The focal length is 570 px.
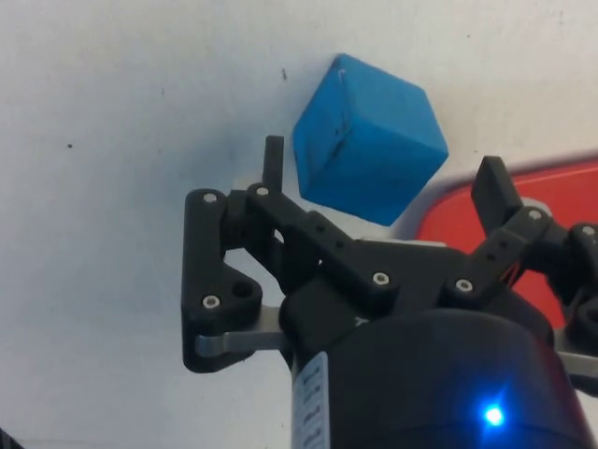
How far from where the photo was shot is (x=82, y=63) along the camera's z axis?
253mm

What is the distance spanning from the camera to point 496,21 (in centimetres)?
25.3

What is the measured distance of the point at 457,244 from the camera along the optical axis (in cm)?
35.7

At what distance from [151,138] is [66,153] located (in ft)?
0.145

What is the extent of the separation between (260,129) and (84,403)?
1.033ft

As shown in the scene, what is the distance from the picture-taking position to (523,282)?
39.2 cm

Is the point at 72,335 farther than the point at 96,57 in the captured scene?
Yes

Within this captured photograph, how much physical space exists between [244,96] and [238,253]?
118mm

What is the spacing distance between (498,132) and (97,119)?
20.2 centimetres

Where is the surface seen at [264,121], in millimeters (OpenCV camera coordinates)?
(-18, -56, 282)

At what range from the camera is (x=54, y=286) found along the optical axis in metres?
0.364

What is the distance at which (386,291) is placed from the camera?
13.4 centimetres

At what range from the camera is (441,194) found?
0.328 m

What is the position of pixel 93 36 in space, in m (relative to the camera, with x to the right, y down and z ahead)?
(-0.088, -0.084, 0.245)

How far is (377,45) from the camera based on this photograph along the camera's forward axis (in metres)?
0.257

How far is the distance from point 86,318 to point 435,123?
0.271m

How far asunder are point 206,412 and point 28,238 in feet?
0.800

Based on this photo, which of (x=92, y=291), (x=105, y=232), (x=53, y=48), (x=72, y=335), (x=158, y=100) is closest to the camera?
(x=53, y=48)

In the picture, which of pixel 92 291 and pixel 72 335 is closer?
pixel 92 291

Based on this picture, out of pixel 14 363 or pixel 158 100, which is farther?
pixel 14 363

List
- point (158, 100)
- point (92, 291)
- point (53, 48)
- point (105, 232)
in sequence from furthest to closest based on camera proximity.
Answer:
point (92, 291)
point (105, 232)
point (158, 100)
point (53, 48)

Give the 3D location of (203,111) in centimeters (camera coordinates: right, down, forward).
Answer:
(-4.7, -5.9, 27.6)

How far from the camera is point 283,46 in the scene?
9.99 inches
